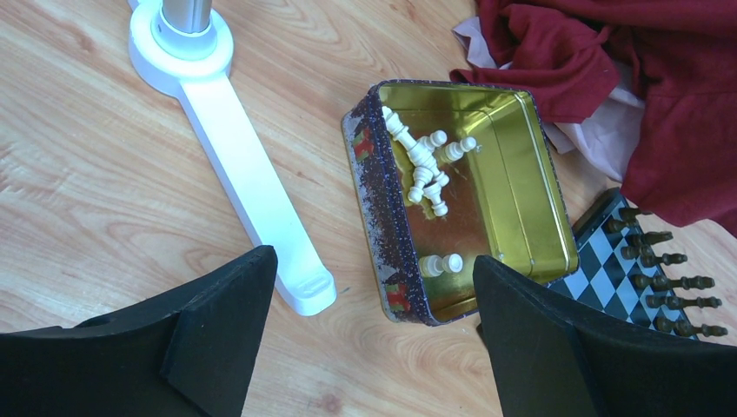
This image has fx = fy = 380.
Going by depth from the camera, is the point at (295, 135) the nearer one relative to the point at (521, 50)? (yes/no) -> yes
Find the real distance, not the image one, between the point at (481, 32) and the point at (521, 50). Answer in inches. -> 2.6
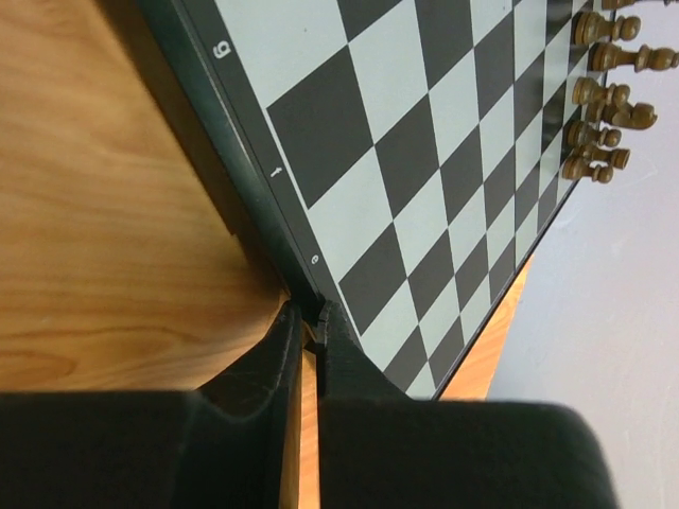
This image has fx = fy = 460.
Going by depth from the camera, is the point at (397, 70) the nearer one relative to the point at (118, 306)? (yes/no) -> no
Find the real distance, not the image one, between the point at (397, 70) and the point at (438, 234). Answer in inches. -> 3.1
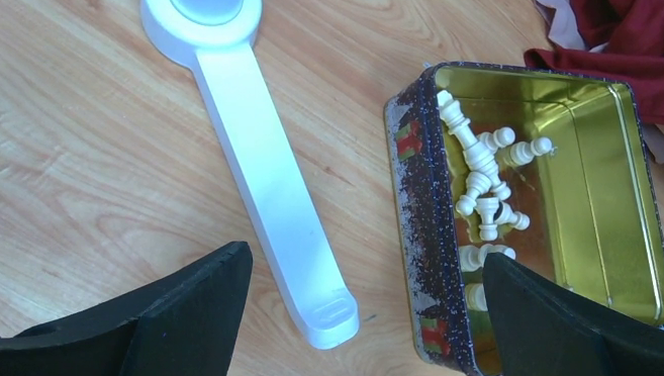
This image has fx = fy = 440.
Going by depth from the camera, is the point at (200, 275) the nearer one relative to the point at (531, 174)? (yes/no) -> yes
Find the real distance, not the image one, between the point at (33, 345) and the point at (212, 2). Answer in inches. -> 7.3
